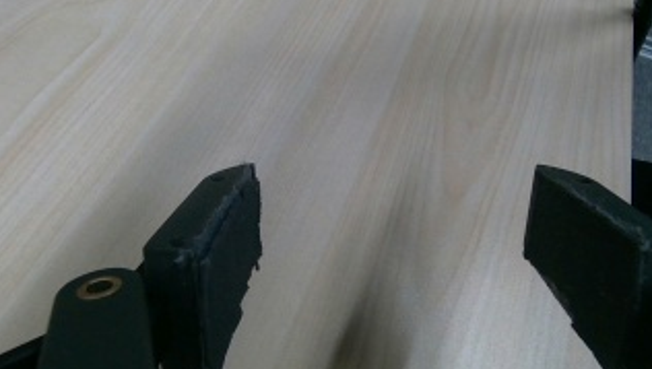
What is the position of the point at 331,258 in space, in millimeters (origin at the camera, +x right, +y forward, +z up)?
(2, 153, -25)

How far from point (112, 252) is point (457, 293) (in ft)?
0.374

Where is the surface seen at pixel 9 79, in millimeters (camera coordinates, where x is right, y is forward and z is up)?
(-123, 179, 41)

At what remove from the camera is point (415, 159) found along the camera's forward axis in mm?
175

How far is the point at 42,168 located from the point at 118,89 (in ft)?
0.134

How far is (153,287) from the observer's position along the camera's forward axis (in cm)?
7.1

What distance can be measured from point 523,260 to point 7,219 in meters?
0.176

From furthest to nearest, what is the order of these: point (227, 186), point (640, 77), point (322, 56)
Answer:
point (640, 77) → point (322, 56) → point (227, 186)

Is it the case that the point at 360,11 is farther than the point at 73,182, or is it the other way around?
the point at 360,11

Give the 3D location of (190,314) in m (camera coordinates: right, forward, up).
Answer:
(-0.021, 0.071, -0.020)

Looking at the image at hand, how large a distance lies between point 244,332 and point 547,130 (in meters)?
0.147

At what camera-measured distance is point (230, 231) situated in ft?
0.270

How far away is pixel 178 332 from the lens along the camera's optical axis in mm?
72

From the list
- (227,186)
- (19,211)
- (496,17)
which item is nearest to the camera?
(227,186)

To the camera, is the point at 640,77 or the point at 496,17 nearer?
the point at 496,17

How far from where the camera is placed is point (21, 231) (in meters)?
0.150

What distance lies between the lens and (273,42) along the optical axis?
200mm

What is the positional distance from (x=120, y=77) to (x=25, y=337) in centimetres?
10.0

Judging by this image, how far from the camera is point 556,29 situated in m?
0.220

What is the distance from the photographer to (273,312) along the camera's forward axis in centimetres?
14.3

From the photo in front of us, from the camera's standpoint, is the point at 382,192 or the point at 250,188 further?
the point at 382,192

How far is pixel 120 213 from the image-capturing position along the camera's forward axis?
0.511ft

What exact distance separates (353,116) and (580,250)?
0.117 metres
